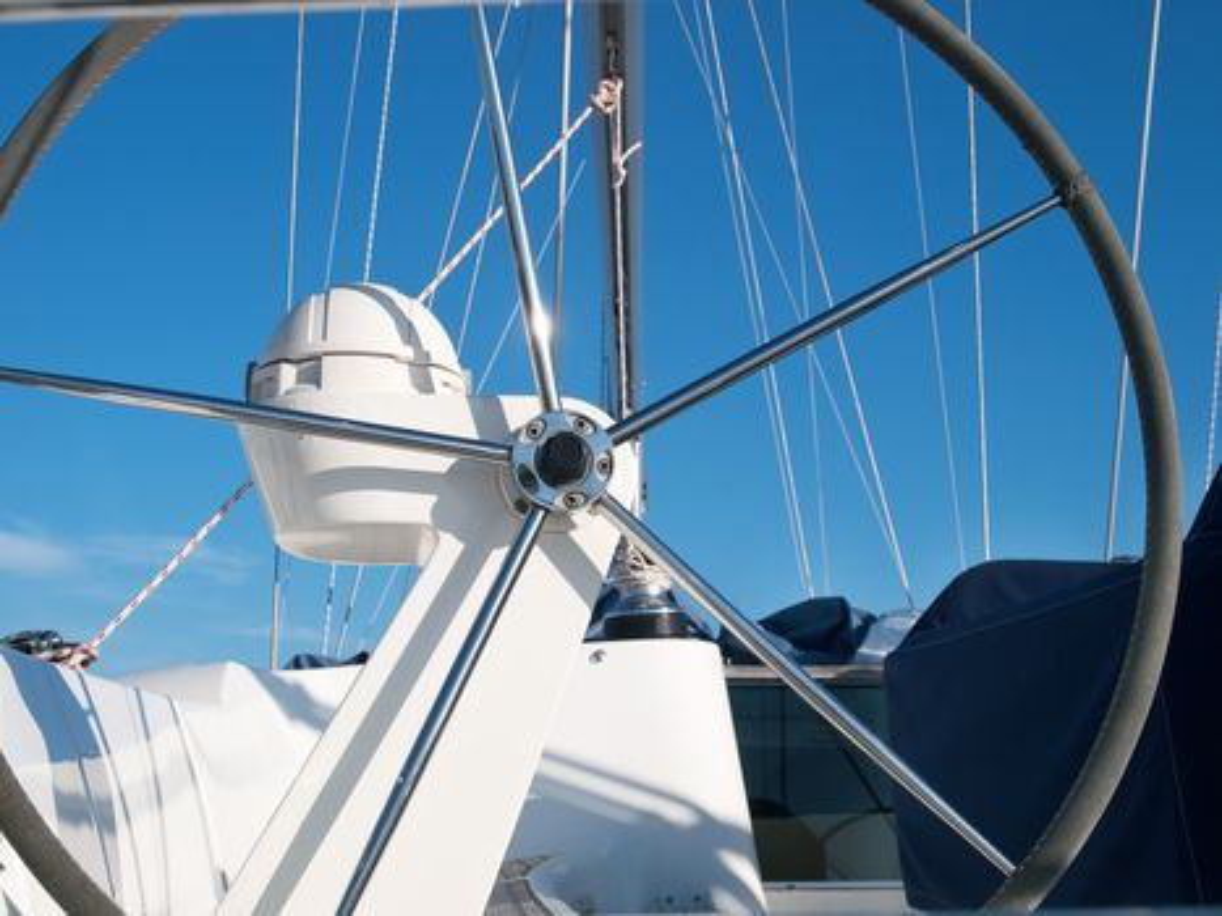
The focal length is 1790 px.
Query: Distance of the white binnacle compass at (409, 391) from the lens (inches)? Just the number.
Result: 62.2
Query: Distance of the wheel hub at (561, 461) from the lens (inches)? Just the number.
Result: 54.9
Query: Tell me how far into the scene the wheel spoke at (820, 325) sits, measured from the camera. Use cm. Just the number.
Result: 139.8
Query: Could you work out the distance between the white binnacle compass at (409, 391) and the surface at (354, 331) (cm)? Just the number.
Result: 7.4
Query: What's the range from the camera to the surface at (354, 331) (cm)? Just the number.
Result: 158.9
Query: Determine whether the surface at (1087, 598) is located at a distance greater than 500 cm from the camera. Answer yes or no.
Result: no
